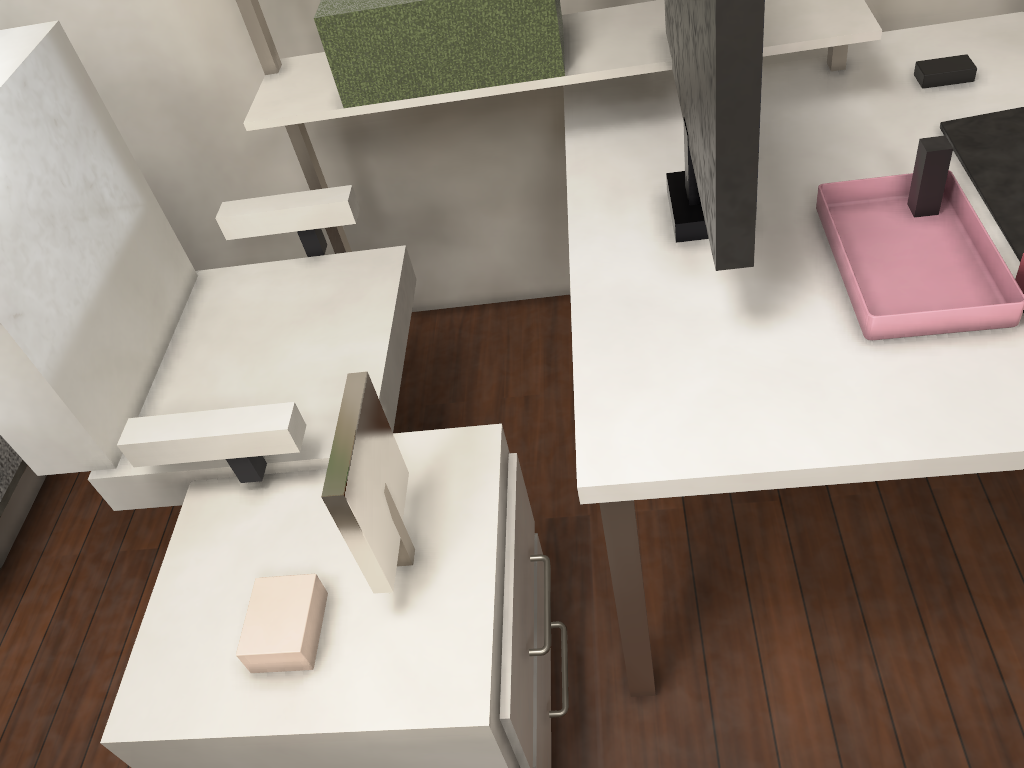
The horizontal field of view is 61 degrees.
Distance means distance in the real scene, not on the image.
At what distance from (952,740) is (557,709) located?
734 mm

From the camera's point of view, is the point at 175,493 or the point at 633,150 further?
the point at 633,150

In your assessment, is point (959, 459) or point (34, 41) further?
point (34, 41)

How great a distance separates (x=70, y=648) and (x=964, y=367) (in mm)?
1982

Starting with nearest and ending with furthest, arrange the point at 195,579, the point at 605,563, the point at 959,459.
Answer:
the point at 959,459 → the point at 195,579 → the point at 605,563

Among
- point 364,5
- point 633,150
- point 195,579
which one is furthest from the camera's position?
point 633,150

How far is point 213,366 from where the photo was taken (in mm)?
1781

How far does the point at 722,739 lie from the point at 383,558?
84.1 cm

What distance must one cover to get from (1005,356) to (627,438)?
0.553m

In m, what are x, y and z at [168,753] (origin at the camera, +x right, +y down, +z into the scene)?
(-0.512, 0.551, 1.306)

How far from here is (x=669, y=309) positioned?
1438 mm

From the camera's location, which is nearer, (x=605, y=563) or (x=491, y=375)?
(x=605, y=563)

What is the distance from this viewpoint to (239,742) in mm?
1269

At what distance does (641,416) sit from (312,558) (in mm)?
595

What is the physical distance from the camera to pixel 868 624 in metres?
1.782

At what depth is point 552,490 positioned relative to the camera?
2147 millimetres

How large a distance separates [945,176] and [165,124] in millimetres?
1832

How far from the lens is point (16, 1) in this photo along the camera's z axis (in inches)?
80.13

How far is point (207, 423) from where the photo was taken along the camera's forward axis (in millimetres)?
1464

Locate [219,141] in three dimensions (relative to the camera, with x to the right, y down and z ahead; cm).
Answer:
(-76.5, -63.4, 228.9)

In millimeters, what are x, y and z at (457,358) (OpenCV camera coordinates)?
(-157, -74, 2528)

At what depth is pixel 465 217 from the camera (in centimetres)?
244.5

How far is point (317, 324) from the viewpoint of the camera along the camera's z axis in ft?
5.964
